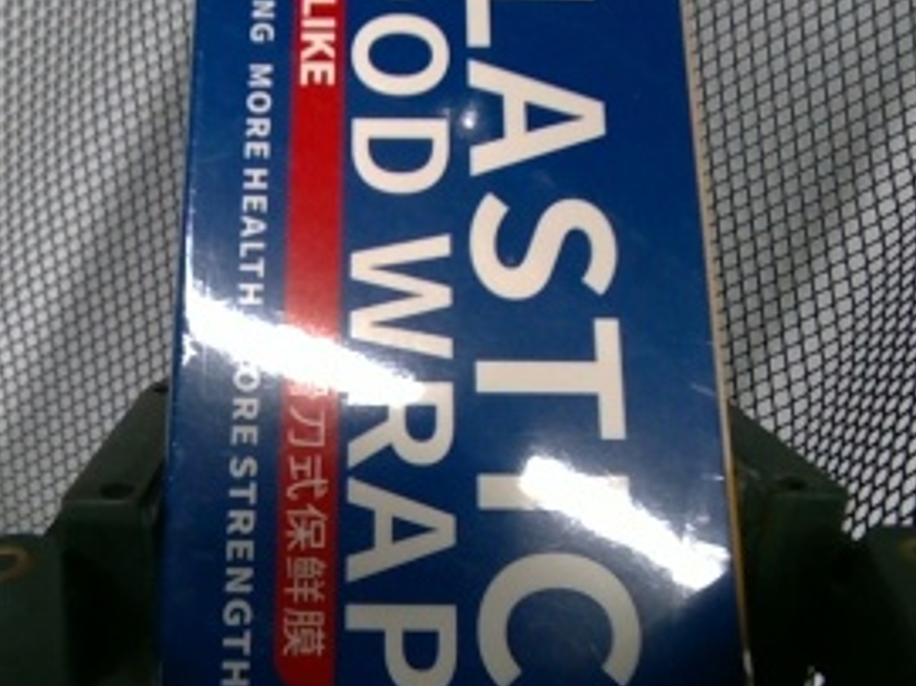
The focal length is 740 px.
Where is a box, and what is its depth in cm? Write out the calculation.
Pixel: (451, 603)
Edges: (177, 364), (714, 364)
Apparent size = 714 - 177 = 537 px
True size ≈ 5.2 cm
Distance from the camera = focal length × true size / apparent size = 740 × 5.2 / 537 = 7.2 cm
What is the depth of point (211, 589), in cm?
6.7
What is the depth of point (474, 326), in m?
0.071
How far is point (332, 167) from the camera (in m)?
0.076
